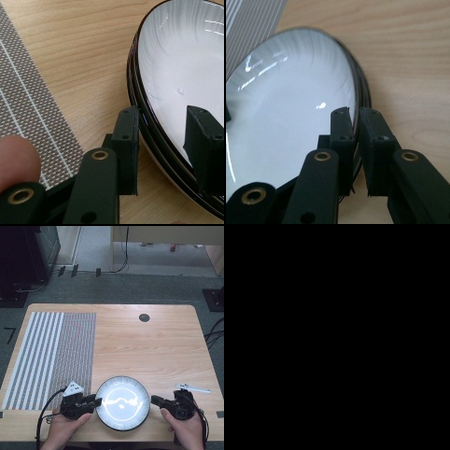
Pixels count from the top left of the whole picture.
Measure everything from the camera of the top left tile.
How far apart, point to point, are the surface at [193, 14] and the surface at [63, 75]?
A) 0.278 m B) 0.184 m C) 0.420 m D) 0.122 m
D)
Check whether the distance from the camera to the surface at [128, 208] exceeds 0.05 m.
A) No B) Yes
B)
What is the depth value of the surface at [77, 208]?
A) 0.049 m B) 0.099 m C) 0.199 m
A)
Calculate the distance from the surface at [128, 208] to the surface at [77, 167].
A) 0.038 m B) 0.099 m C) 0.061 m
A)
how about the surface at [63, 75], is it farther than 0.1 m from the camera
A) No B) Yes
B)
